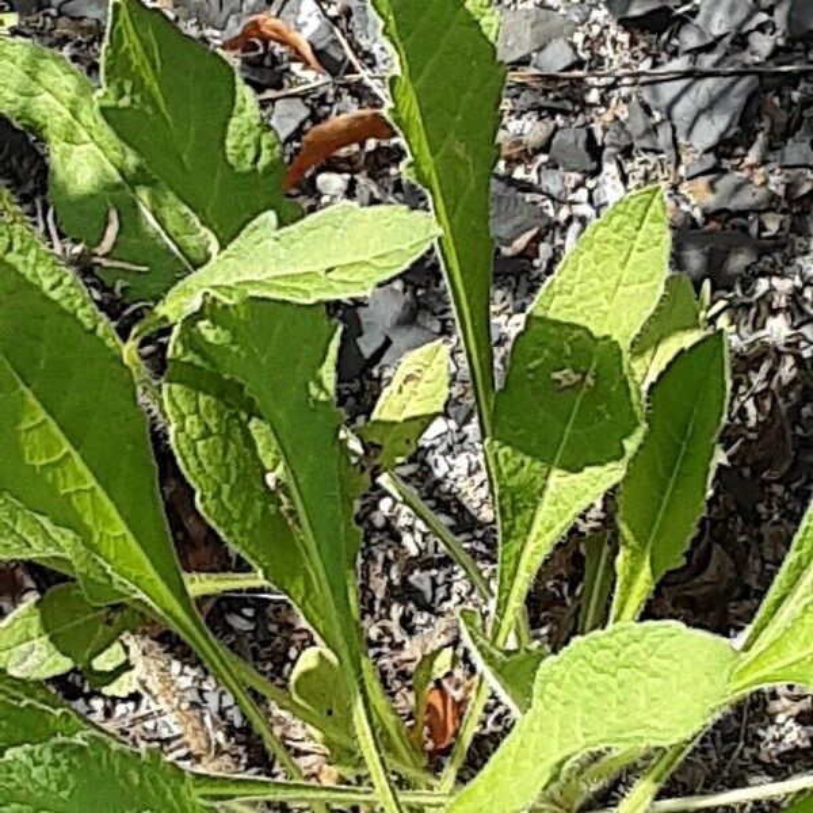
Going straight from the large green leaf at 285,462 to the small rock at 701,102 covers 5.9 in.
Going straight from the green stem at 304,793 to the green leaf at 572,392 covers 3.3 in.
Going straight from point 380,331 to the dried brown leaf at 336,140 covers 1.7 in.
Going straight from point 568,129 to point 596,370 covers 4.5 in.
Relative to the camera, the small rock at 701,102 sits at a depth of 22.3 in.
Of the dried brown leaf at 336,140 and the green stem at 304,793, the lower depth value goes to the green stem.
